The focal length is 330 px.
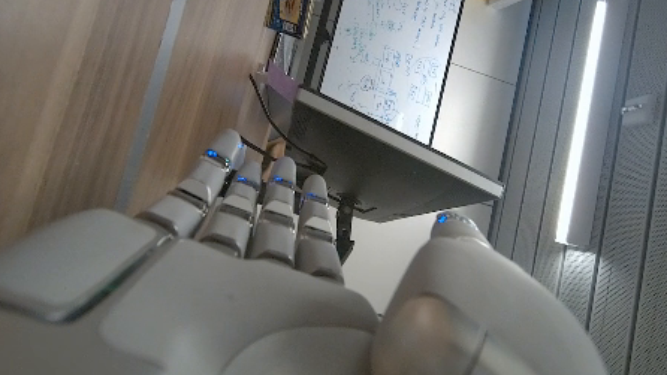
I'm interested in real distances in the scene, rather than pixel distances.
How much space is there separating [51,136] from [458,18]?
7.862ft

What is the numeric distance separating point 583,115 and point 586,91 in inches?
4.59

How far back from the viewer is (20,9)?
4.64 inches

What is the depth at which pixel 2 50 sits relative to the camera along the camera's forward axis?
11.6 cm

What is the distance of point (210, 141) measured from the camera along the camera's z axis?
0.38 m

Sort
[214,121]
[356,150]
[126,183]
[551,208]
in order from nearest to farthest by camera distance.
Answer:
1. [126,183]
2. [214,121]
3. [356,150]
4. [551,208]

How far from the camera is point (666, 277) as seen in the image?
124.3cm

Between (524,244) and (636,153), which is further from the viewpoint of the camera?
(524,244)

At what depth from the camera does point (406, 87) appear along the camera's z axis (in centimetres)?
206.9

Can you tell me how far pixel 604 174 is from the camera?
5.190 feet

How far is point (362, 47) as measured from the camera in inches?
80.26

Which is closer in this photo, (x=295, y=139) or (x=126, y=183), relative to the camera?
(x=126, y=183)

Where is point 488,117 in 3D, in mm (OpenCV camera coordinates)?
(1128, -474, 2383)

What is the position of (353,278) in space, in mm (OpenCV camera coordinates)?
(136, 562, 2222)

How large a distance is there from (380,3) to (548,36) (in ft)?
3.86

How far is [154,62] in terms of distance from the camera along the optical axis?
21.8 cm

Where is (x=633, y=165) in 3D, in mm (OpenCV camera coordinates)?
(1343, -93, 1460)

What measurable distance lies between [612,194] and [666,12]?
79.4 cm

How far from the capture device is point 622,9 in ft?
5.42

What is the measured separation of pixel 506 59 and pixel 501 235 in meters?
1.21

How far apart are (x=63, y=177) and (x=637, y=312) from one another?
183.2 cm

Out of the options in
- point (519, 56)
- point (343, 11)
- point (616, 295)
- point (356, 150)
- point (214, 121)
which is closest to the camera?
point (214, 121)
